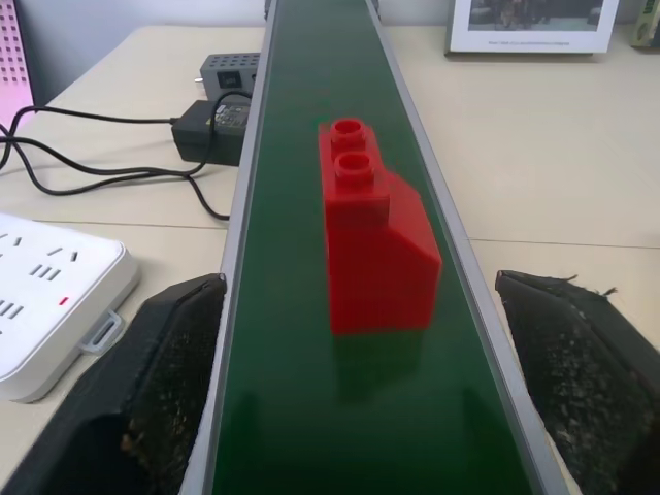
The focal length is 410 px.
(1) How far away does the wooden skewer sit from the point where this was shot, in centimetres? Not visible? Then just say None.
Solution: None
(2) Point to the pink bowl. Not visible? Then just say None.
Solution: None
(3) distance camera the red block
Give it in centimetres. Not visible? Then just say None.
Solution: I'd estimate 10.4 centimeters.
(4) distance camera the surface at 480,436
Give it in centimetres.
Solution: That's 10.8 centimeters.
